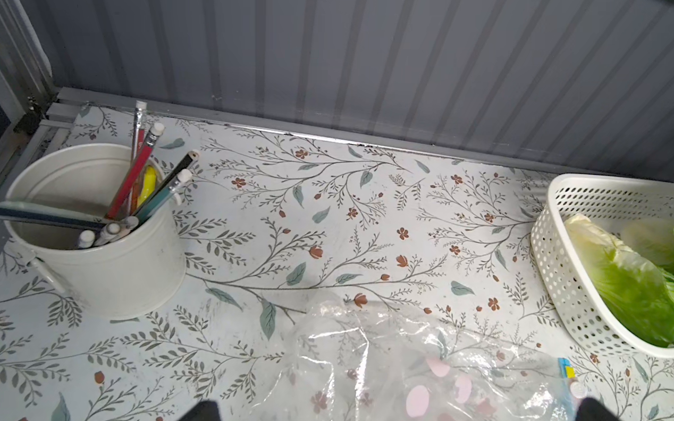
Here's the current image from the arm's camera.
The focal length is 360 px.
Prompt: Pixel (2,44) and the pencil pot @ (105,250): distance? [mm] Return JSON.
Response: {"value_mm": 331}

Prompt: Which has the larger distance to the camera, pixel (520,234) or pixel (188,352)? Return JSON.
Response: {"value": "pixel (520,234)"}

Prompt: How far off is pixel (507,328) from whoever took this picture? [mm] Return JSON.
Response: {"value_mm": 406}

